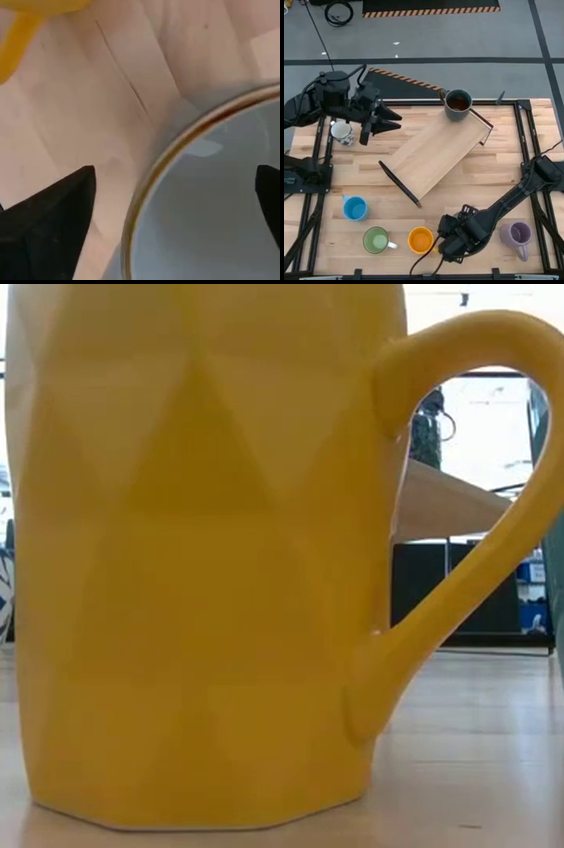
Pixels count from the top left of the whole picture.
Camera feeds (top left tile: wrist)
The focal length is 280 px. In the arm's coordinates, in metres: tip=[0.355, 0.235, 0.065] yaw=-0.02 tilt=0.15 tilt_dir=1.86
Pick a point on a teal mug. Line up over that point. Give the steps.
Teal mug: at (224, 203)
Spot straight below the gripper: (174, 133)
Gap right in the image ≈ 0.033 m
Gap up in the image ≈ -0.045 m
Image right, in the arm's axes = (cos(yaw), sin(yaw)) = (cos(-0.02), sin(-0.02)) = (1.000, -0.020)
Image up, in the arm's axes = (-sin(yaw), cos(yaw)) = (0.020, 1.000)
Move = gap right × image right + gap up × image up = 0.033 × (1.000, -0.020) + (-0.045) × (0.020, 1.000) = (0.032, -0.046) m
Goal = tip + move = (0.355, 0.235) + (0.032, -0.046) = (0.387, 0.189) m
Distance to move = √(0.032² + (-0.046)²) = 0.056 m
Lined up to begin with (within 0.02 m)? 0.056 ≥ 0.02, so no
